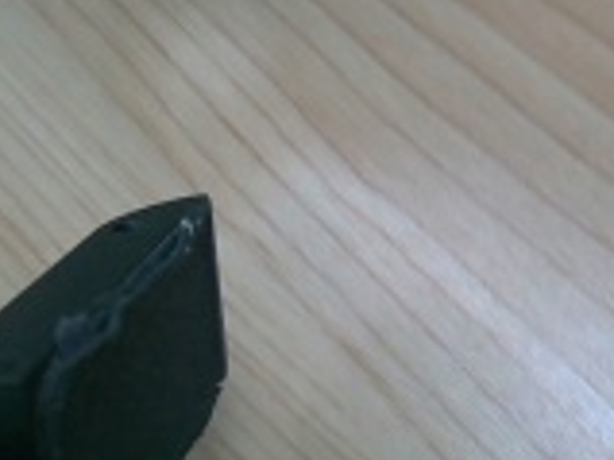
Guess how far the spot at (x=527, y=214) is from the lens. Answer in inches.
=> 4.8in
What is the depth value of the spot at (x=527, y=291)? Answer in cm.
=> 11.6cm
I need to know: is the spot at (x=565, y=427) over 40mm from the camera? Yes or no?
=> yes
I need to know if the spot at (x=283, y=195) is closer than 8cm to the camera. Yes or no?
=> no
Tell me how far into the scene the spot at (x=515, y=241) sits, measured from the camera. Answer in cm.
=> 12.0cm
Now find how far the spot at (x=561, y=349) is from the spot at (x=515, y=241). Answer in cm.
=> 1.8cm
